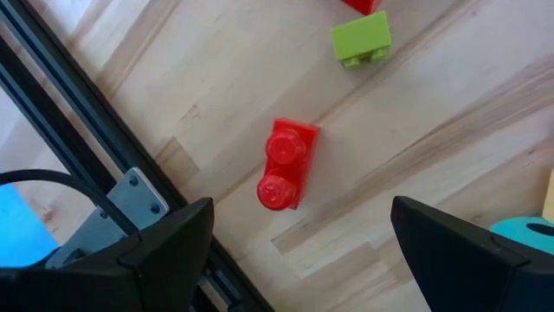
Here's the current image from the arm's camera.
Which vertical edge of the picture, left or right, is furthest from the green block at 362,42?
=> left
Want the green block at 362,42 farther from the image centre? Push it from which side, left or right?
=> left
